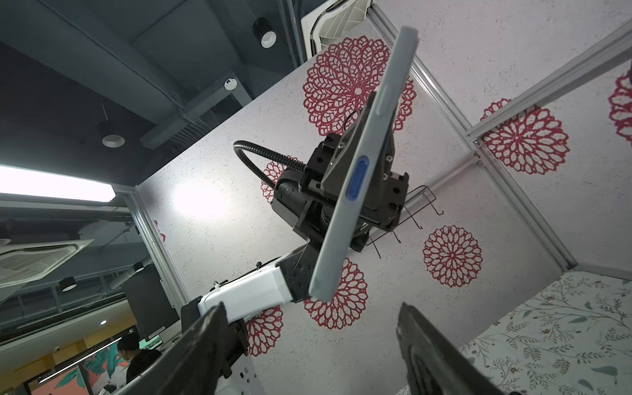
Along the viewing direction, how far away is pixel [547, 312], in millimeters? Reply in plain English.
Pixel [547, 312] has a depth from the camera of 532 mm.

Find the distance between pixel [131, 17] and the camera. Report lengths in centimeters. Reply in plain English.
In this image, the depth of pixel [131, 17] is roughly 202.9 cm.

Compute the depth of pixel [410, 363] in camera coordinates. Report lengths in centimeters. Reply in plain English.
From the lens, pixel [410, 363] is about 8.7 cm away.

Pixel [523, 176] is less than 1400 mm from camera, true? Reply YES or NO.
YES

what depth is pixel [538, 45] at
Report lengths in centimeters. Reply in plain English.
The camera sees pixel [538, 45] at a depth of 42.4 cm.

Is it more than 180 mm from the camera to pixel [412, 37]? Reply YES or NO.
NO

